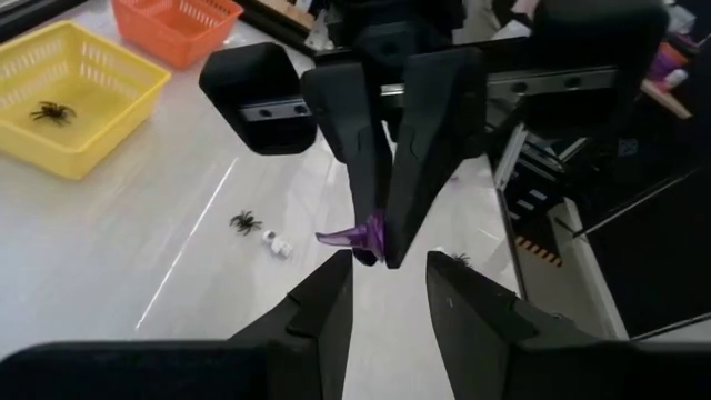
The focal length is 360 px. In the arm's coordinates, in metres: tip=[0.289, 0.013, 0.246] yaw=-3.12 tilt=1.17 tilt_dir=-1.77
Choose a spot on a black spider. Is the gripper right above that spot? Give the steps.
Black spider: at (50, 111)
Going straight down, the gripper lands: below the image
Offset right in the image ≈ -0.238 m
Offset up in the image ≈ 0.249 m
Image right, in the arm's axes = (cos(yaw), sin(yaw)) = (cos(-3.12), sin(-3.12)) = (-1.000, -0.022)
Image up, in the arm's axes = (-sin(yaw), cos(yaw)) = (0.022, -1.000)
Move = offset right × image right + offset up × image up = -0.238 × (-1.000, -0.022) + 0.249 × (0.022, -1.000) = (0.243, -0.244) m
New position = tip + move = (0.289, 0.013) + (0.243, -0.244) = (0.532, -0.231) m
Length of the move = √(0.243² + (-0.244)²) = 0.344 m
Lined up (within 0.02 m)? 0.344 ≥ 0.02, so no
